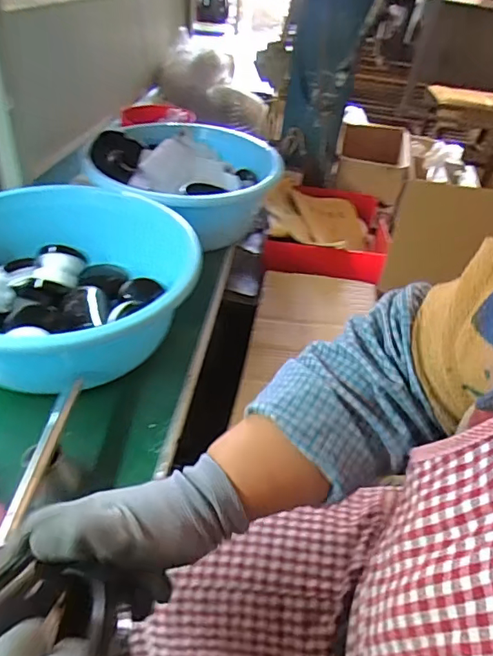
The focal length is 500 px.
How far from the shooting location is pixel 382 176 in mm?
1234

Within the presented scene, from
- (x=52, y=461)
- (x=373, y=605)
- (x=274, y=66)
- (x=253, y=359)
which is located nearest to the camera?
(x=373, y=605)

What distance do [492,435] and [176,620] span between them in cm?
32.1

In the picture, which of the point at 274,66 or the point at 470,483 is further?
the point at 274,66

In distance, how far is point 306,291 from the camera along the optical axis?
0.881 meters

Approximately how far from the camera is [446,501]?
266mm

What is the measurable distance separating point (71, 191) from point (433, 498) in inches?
27.55

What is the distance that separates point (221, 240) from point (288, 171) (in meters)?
0.329

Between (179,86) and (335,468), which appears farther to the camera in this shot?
(179,86)

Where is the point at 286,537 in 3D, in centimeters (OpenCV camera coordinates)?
(3.5, 18.6, 45.0)

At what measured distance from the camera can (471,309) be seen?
0.300 meters

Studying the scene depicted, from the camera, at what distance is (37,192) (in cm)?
75.6

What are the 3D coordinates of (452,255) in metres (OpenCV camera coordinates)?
(0.360, -0.128, 0.874)

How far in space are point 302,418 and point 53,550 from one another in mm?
168

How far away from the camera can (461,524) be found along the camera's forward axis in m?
0.251

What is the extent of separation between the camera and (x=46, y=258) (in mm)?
744

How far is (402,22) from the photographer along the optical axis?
106.4 centimetres

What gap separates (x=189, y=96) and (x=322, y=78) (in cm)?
64.3

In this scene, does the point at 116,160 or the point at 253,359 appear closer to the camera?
the point at 253,359

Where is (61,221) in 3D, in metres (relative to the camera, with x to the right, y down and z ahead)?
(-0.289, -0.167, 0.768)

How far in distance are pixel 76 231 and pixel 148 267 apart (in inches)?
5.04

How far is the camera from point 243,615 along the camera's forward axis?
1.392 feet

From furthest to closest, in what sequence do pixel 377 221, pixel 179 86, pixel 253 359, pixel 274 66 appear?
1. pixel 179 86
2. pixel 377 221
3. pixel 274 66
4. pixel 253 359
